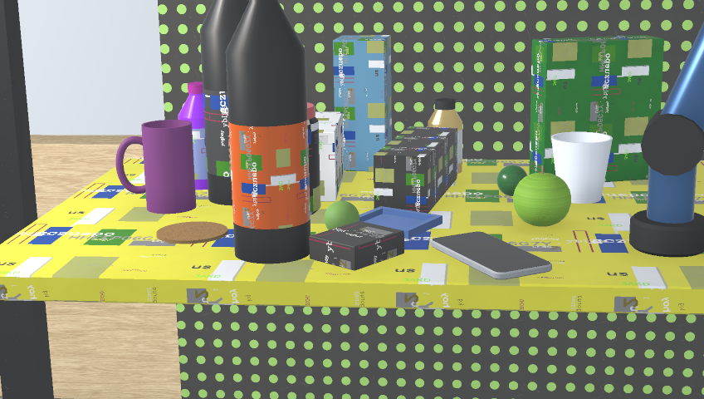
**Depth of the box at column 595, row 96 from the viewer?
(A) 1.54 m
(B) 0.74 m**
(A) 1.54 m

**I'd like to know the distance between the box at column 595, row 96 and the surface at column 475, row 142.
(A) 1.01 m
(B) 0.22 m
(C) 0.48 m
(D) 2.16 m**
(C) 0.48 m

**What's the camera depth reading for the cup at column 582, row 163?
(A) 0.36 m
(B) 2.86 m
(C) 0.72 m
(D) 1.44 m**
(D) 1.44 m

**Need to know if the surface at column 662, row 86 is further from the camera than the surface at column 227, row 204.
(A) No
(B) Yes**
(B) Yes

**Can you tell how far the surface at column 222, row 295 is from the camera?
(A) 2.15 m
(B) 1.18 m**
(B) 1.18 m

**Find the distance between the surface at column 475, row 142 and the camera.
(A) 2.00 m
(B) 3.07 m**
(A) 2.00 m

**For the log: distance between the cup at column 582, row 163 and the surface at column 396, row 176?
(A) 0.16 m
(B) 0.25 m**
(B) 0.25 m

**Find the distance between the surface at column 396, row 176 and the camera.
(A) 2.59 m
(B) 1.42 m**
(B) 1.42 m

